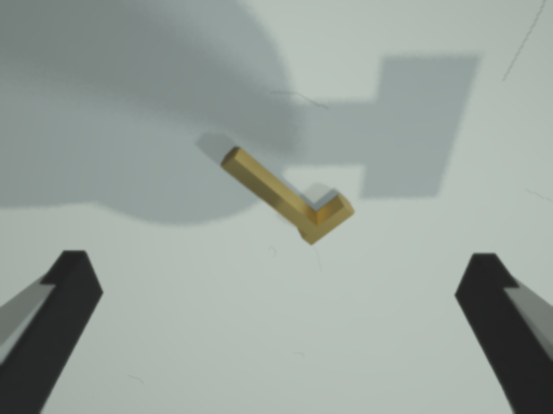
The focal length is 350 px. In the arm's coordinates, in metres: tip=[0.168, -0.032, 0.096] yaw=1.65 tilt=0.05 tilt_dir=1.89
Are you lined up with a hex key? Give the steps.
Hex key: pixel (285, 197)
Spot straight below the gripper: (274, 207)
Gap right in the picture: about 0.004 m
Gap up in the picture: about 0.003 m
Picture right, in the arm's axes = (cos(yaw), sin(yaw)) = (cos(1.65), sin(1.65)) = (-0.079, 0.997)
Picture up, in the arm's axes = (-sin(yaw), cos(yaw)) = (-0.997, -0.079)
Move = gap right * picture right + gap up * picture up = 0.004 * (-0.079, 0.997) + 0.003 * (-0.997, -0.079) = (-0.003, 0.004) m
Target = tip + move = (0.168, -0.032) + (-0.003, 0.004) = (0.165, -0.028) m
Distance to move = sqrt((-0.003)^2 + 0.004^2) = 0.005 m
Lined up (within 0.02 m)? 0.005 < 0.02, so yes
